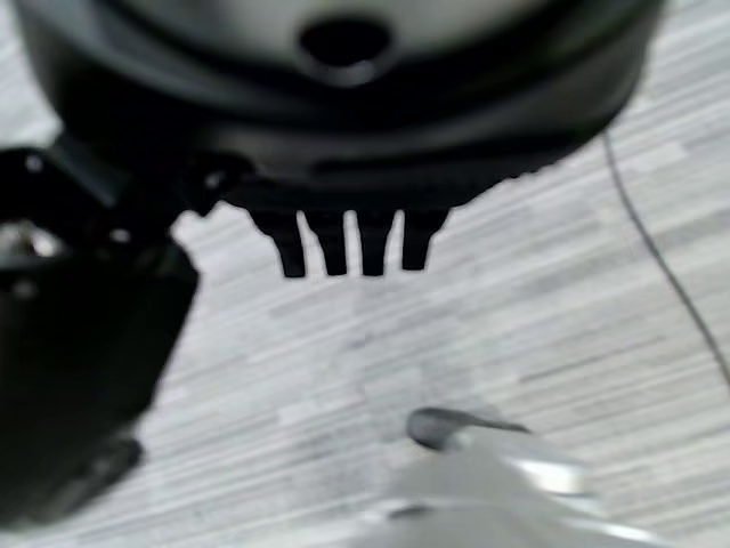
Of the point at column 289, row 486 and the point at column 681, row 383, the one sitting further away is the point at column 289, row 486.
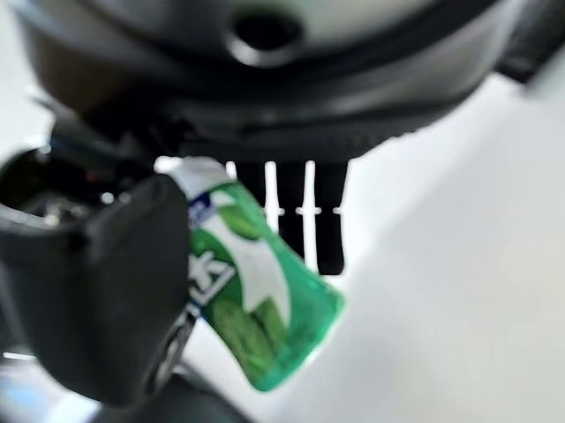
Of the point at column 218, row 273 and the point at column 28, row 238, the one sitting further away is the point at column 218, row 273.
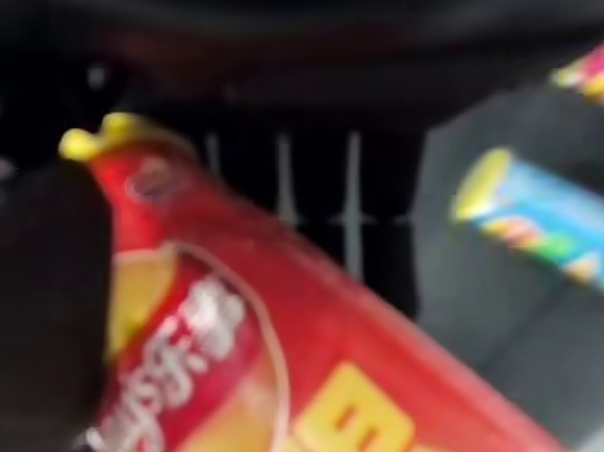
Of the point at column 598, row 3 and the point at column 298, row 219, the one sitting further away is the point at column 298, row 219.
